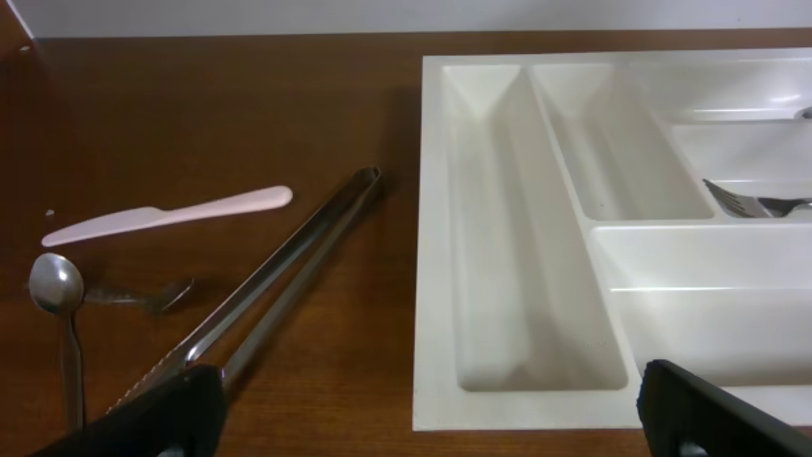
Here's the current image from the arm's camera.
**Question:** If a robot asked for the leftmost of the fork at (x=746, y=206) and the metal spoon at (x=56, y=277) picked the fork at (x=746, y=206), did it make a mistake?
**Answer:** yes

**Question:** Trimming the picture from its left side, which would disappear sooner: the fork at (x=746, y=206) or the metal spoon at (x=56, y=277)?
**Answer:** the metal spoon

